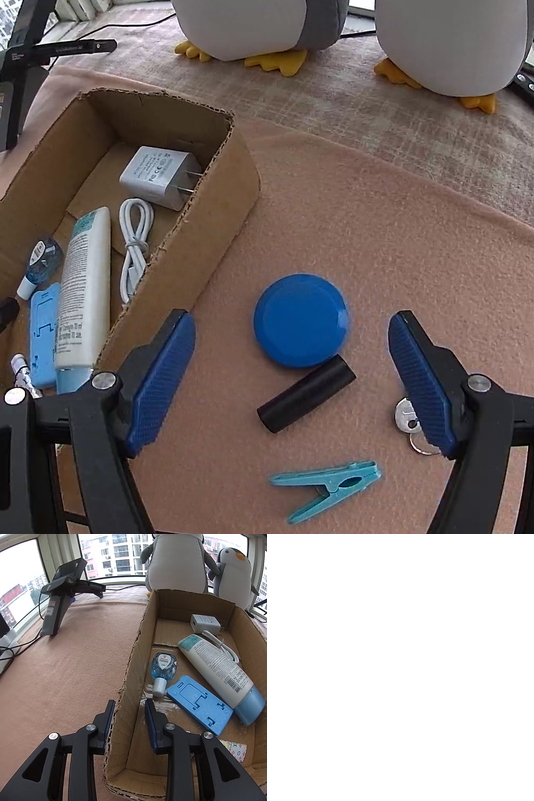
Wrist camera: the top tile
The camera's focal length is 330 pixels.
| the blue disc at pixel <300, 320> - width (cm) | 5.0 |
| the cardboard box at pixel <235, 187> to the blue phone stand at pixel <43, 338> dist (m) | 0.179 |
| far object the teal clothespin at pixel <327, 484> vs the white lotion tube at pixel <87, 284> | white lotion tube |
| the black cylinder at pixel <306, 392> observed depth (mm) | 149 |
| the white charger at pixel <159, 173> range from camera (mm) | 200 |
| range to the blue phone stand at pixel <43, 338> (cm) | 18.1 |
